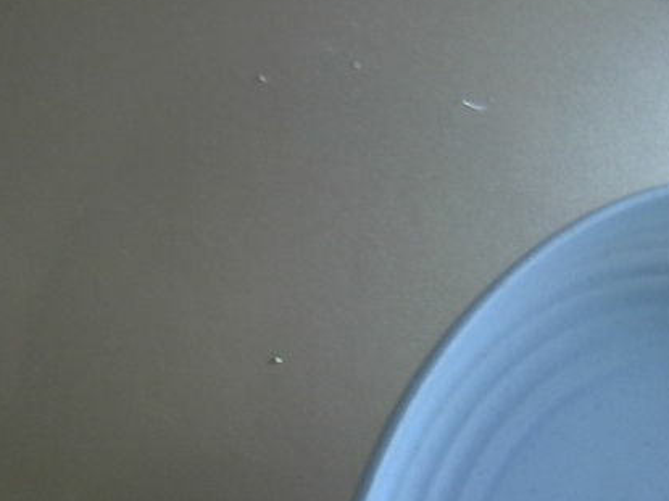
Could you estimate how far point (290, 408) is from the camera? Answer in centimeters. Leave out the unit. 25.0
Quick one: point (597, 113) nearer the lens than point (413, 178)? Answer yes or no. No.
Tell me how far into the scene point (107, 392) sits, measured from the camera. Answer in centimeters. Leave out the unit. 22.3
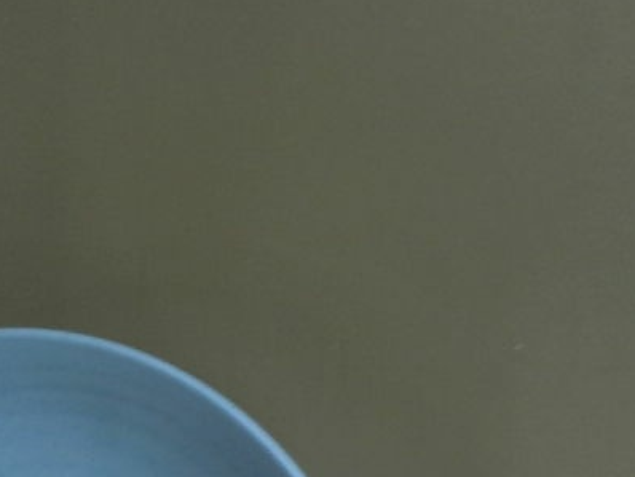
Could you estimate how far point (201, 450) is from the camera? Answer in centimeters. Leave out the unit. 22.5
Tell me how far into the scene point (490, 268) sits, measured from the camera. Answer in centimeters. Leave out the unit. 22.9
